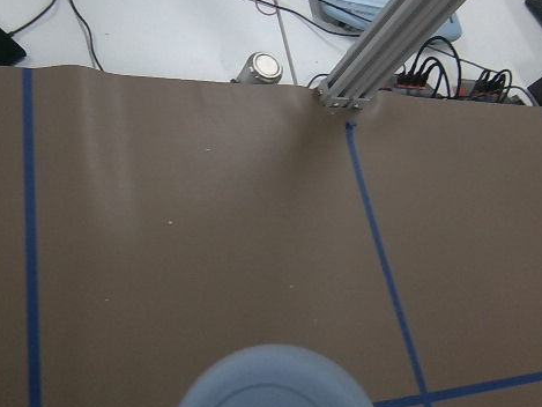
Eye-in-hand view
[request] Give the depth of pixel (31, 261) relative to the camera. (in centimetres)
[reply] approx. 50.0 centimetres
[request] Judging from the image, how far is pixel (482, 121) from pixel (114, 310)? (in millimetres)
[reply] approx. 612 millimetres
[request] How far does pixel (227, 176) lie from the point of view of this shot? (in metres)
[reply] approx. 0.620 metres
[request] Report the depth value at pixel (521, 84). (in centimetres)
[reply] approx. 107.5 centimetres
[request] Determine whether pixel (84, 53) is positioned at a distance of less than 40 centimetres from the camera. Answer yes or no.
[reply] no
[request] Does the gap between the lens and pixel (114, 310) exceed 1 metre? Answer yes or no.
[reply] no
